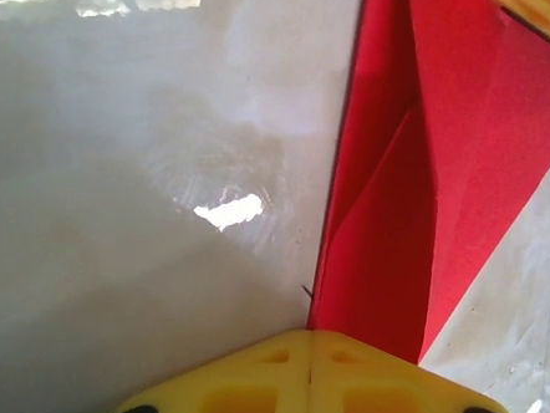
> Could you figure out which of pixel (x=509, y=14) and pixel (x=207, y=402) is farther away?
1. pixel (x=509, y=14) 2. pixel (x=207, y=402)
1
> Could you figure out which of pixel (x=138, y=311) and pixel (x=444, y=112) is farther away?
1. pixel (x=444, y=112) 2. pixel (x=138, y=311)
1
> What's the distance to pixel (x=138, y=362) from the camera position?
1. 7.2 cm 2. 3.6 cm 3. 14.3 cm 4. 1.8 cm
1
> Give me the depth of pixel (x=371, y=361).
1. 14.4 cm 2. 7.8 cm
2
> Find the real distance, not the image one, between pixel (x=371, y=361) and pixel (x=444, y=112).
1. 8.2 cm 2. 5.0 cm
2
